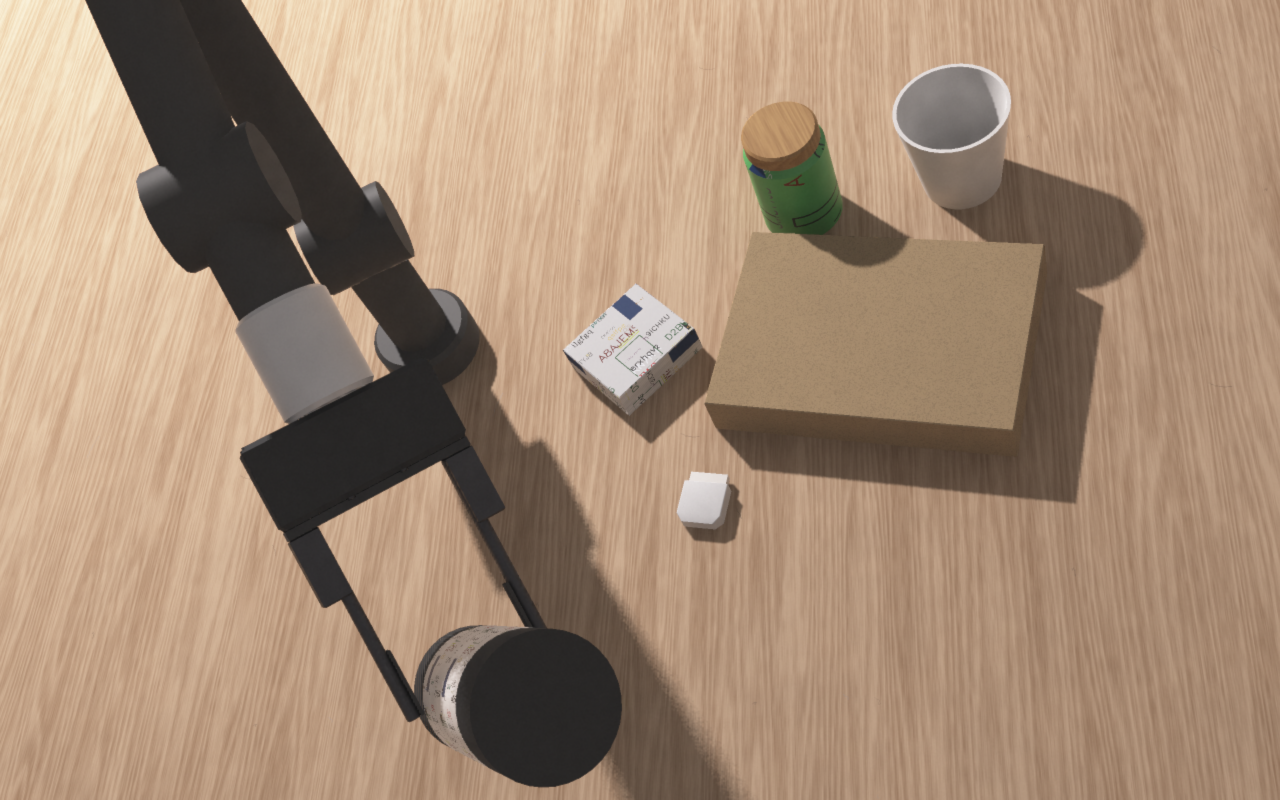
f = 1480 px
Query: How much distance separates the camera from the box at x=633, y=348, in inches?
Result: 45.8
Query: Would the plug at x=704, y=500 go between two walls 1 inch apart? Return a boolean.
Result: false
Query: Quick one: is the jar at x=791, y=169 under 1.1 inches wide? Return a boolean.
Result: false
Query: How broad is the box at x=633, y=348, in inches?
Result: 3.3
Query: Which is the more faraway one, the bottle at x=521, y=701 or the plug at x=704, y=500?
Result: plug
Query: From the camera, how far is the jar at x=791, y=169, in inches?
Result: 44.5
